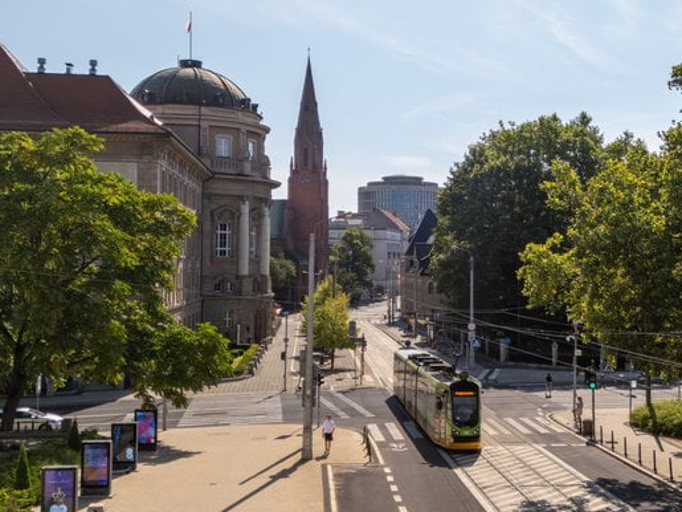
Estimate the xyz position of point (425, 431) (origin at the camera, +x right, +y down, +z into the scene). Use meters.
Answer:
(3.95, 8.12, 42.62)

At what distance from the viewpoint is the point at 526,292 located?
47.7 m

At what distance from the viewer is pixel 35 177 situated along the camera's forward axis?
3709 cm

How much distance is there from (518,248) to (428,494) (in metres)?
43.9

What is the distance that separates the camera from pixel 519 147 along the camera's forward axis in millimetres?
75600

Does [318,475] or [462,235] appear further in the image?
[462,235]

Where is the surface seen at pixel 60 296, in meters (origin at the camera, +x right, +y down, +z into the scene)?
(-10.62, 1.52, 36.48)

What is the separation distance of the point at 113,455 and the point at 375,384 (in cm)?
3167

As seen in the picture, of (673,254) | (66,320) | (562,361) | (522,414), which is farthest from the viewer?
(562,361)

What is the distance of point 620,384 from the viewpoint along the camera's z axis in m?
62.9

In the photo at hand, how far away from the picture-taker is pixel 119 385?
195 feet

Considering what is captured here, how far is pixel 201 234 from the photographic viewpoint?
80.7m

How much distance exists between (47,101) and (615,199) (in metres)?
41.5

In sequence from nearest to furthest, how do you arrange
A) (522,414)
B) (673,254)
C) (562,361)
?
(673,254) < (522,414) < (562,361)

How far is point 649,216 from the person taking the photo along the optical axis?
3133 centimetres

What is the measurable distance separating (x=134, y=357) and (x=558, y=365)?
3991 cm

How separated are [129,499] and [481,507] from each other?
11.0m

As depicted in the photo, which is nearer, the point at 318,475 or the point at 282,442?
the point at 318,475

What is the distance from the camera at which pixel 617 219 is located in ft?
104

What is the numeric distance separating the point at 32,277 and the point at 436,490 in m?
16.9

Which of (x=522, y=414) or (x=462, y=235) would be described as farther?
(x=462, y=235)

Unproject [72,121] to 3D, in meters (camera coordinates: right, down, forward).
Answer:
(-16.55, -8.37, 59.00)

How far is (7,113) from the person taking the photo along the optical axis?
190 ft
